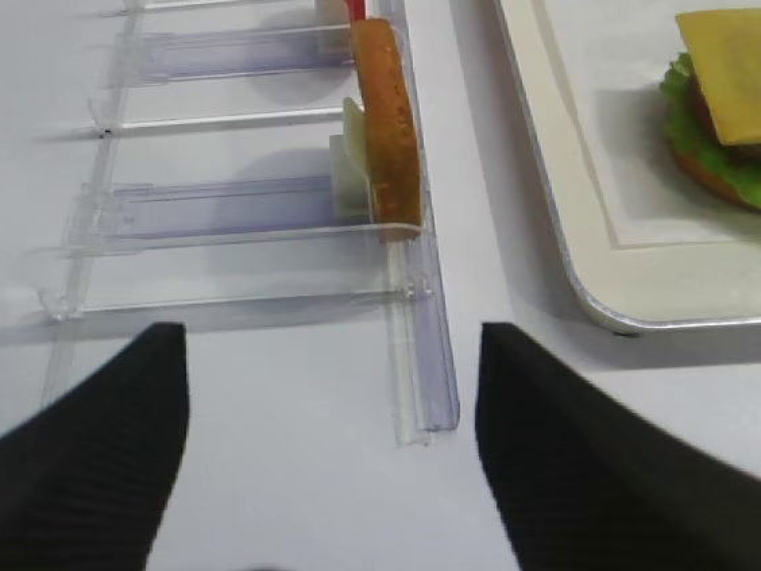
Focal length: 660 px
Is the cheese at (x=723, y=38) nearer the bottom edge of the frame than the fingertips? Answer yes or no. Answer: No.
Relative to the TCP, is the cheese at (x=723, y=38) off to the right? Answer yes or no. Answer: yes
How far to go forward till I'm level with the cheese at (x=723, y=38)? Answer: The cheese at (x=723, y=38): 0.271 m.
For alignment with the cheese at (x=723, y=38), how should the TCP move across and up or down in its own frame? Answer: It's 0.218 m right and 0.028 m up in the gripper's frame.
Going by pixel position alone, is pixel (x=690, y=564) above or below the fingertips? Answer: Pixel (x=690, y=564) appears below the fingertips in the image.
